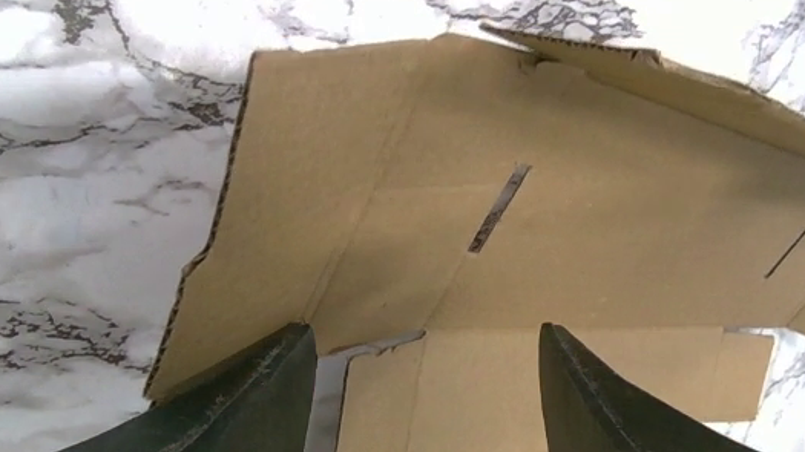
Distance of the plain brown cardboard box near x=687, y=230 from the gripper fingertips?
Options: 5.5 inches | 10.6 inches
5.5 inches

